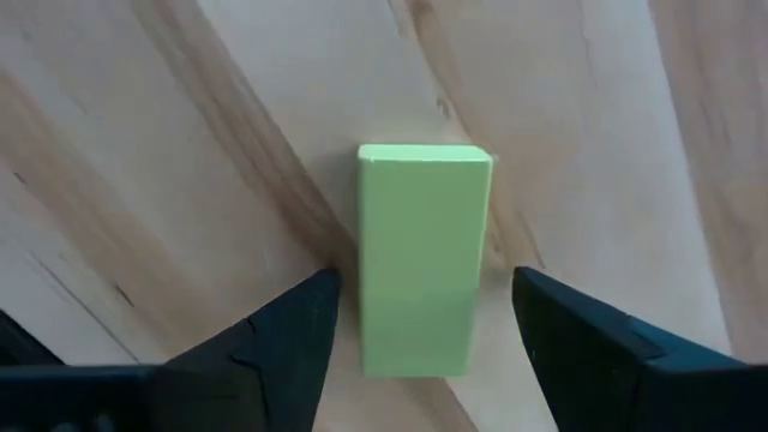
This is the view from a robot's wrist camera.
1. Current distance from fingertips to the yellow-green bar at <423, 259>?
19 mm
